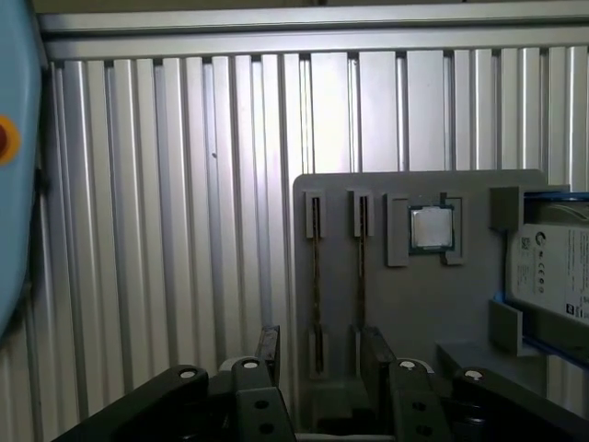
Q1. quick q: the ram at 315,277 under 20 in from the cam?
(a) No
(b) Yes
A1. b

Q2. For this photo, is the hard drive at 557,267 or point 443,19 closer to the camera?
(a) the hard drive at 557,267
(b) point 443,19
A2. a

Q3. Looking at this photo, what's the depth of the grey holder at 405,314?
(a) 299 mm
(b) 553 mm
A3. a

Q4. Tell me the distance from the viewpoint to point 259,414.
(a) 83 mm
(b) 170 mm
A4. a

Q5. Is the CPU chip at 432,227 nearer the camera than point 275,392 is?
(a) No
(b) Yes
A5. a

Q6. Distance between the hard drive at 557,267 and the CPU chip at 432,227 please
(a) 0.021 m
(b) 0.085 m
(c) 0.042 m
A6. b

